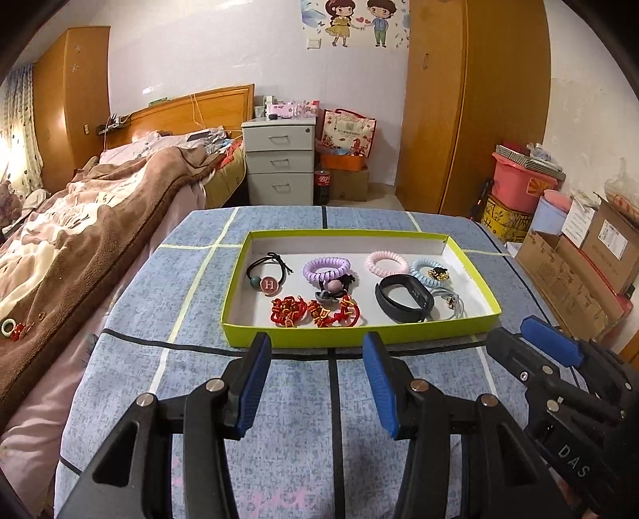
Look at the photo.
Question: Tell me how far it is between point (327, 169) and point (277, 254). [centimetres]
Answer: 133.8 cm

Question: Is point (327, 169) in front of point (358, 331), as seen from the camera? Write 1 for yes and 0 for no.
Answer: 0

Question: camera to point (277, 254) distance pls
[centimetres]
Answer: 30.2 cm

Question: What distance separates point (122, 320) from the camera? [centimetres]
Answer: 21.0 cm

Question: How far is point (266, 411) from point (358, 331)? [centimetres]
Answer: 9.7 cm

